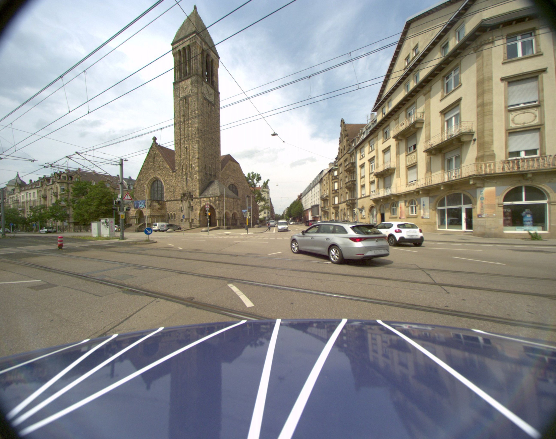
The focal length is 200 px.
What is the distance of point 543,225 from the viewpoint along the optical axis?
45.3 feet

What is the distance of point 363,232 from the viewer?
232 inches

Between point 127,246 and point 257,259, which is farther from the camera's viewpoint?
point 127,246

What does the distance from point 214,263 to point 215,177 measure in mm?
40660

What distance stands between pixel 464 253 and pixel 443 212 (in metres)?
13.7

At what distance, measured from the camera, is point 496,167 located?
14.1m

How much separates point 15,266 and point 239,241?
1168 cm

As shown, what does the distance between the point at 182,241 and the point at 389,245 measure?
16.9 metres

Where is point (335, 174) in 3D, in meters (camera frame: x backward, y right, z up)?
(-49.35, 14.35, 11.90)

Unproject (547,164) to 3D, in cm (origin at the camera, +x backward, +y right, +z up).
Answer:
(-1306, 1795, 384)

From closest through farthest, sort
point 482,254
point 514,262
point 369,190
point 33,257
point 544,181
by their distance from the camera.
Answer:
point 514,262, point 482,254, point 33,257, point 544,181, point 369,190

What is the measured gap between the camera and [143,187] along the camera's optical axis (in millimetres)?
47948

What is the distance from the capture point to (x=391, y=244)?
222 inches

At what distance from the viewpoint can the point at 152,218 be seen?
42278mm

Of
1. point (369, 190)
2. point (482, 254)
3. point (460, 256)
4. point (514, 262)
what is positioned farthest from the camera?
point (369, 190)

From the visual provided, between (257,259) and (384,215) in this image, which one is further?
(384,215)

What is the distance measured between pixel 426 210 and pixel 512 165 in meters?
7.28

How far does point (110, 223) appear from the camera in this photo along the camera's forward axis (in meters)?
20.7

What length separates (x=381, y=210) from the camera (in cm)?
2958

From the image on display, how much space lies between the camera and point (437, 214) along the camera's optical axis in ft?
62.7

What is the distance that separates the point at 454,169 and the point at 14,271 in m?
26.2

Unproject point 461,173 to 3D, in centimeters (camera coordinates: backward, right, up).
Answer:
(-1633, 1526, 401)

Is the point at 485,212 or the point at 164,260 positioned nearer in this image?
the point at 164,260
